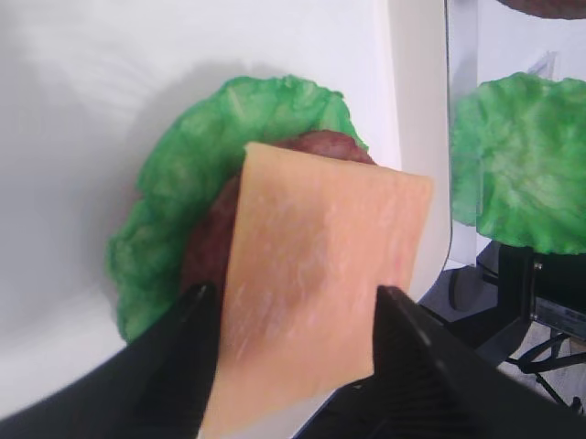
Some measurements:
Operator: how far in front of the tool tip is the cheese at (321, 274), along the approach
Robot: The forward distance from the fingertips along the gripper's pointing direction to the cheese at (321, 274) is 0.017 metres.
